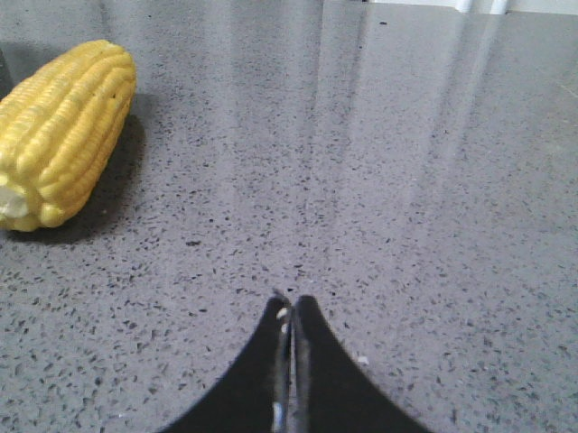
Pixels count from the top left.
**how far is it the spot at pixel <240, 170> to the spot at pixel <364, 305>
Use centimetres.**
Roughly 11.0 cm

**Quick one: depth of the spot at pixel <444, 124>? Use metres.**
Roughly 0.314 m

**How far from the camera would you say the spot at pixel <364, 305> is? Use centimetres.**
Roughly 17.5 cm

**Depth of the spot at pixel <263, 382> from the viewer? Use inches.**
Roughly 3.0 in

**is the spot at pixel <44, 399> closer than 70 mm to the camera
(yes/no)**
No

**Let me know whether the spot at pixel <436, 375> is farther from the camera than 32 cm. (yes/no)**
No

